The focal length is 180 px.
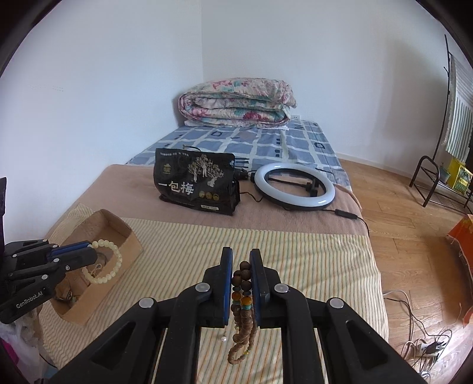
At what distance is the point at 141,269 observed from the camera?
1.055 feet

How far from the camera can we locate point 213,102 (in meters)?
1.008

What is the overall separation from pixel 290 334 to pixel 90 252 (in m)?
0.185

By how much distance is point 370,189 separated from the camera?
111.8 cm

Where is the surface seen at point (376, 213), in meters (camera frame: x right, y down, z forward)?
(0.891, 0.050, 0.925)

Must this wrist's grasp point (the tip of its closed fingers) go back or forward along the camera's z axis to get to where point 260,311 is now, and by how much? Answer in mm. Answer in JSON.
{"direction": "back", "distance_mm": 60}

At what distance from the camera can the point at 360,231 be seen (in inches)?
15.71

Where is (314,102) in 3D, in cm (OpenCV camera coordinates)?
(64.0, -85.8, 124.9)

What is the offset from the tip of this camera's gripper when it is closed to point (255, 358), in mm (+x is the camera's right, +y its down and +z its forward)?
(26, 196, 73)

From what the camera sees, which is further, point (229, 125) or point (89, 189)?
point (229, 125)

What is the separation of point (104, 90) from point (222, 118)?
0.741 meters

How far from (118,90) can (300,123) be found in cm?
124.8

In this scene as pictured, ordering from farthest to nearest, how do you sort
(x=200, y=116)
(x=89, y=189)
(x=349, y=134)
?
(x=349, y=134) > (x=200, y=116) > (x=89, y=189)

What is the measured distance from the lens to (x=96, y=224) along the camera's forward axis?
370 millimetres

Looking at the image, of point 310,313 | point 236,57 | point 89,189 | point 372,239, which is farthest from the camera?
point 236,57

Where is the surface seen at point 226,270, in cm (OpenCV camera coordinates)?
(-0.6, 3.5, 9.2)

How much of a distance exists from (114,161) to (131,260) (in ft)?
1.978

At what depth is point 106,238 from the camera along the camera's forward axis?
370 millimetres

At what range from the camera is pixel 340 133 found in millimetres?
1348

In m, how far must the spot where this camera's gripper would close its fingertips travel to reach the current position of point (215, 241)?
0.263

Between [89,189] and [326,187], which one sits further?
[89,189]

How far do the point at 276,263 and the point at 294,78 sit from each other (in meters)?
1.459

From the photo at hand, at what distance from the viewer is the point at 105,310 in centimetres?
23.9

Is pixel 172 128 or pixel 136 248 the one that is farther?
pixel 172 128

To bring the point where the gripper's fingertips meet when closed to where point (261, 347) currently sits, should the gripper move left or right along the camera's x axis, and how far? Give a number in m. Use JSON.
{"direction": "right", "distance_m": 0.036}

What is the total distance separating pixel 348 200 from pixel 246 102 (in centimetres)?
82.7

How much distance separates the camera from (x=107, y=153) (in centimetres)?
63.9
